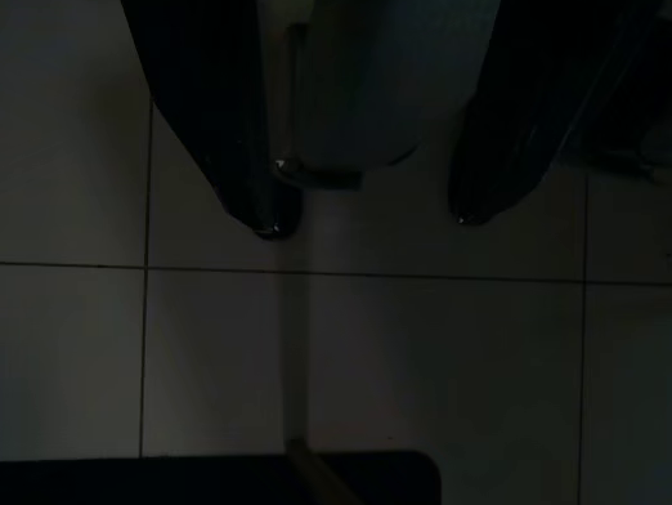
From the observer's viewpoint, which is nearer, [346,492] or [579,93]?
[579,93]

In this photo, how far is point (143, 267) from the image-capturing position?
606 mm

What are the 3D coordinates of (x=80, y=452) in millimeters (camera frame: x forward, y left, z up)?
(581, 303, -237)

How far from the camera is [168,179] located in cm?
61.4

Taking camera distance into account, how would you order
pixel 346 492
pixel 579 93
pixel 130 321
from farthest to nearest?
pixel 130 321, pixel 346 492, pixel 579 93

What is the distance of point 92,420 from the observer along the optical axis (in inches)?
23.13

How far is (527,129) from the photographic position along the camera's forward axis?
7.9 centimetres

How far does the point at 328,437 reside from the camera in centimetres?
63.1

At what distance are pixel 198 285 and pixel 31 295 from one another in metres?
0.19

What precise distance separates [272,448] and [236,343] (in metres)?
0.14

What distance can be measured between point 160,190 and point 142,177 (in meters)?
0.03

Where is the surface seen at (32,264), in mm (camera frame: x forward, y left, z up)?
(586, 355, -14)

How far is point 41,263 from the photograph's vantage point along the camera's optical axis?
0.59 metres

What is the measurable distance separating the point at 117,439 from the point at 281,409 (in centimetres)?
19.9

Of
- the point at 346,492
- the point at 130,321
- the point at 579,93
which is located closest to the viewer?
the point at 579,93

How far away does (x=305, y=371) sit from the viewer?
0.63 metres

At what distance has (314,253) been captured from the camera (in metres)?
0.64

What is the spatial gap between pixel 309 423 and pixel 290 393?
0.148 ft

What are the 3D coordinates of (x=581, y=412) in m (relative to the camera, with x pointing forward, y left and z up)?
(0.701, -0.342, -0.223)

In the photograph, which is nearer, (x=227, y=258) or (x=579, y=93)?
(x=579, y=93)

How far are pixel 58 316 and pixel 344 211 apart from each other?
365 millimetres

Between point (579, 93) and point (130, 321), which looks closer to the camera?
point (579, 93)

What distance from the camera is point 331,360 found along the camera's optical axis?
63.8cm
